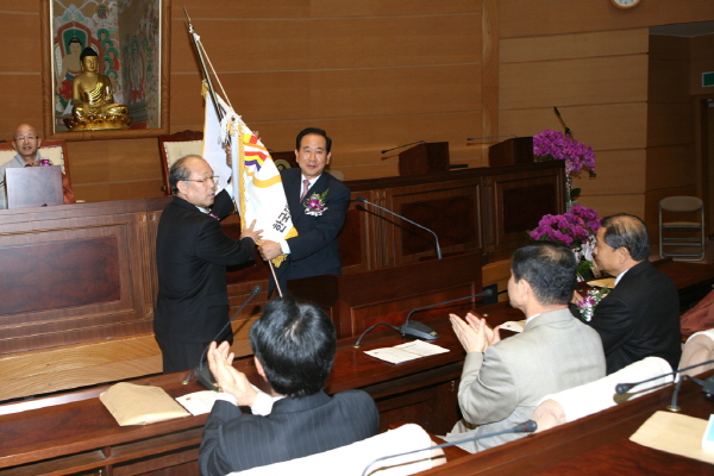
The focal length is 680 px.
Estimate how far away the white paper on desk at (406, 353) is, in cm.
255.0
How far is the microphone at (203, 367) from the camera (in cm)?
222.9
